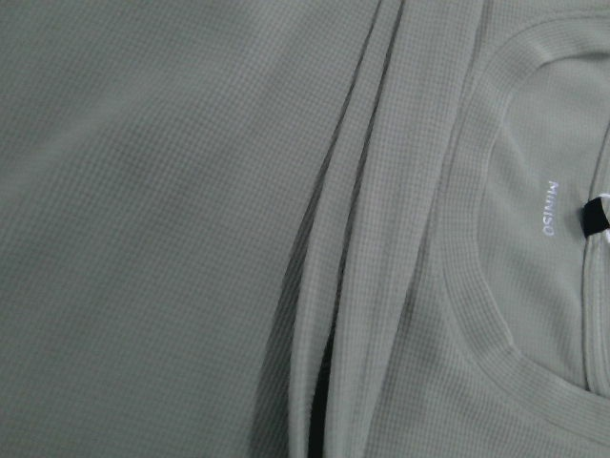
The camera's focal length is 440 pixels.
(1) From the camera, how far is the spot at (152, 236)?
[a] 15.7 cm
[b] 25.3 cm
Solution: a
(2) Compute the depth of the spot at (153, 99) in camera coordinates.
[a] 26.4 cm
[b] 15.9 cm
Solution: b
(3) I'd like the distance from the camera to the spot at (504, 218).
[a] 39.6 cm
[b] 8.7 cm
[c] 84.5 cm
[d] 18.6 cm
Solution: d
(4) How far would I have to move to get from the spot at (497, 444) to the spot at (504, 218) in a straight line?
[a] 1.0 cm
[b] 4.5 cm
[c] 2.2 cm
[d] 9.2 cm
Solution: d
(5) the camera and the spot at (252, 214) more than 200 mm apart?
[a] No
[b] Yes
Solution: a
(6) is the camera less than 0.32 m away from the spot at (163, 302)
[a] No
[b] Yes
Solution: b
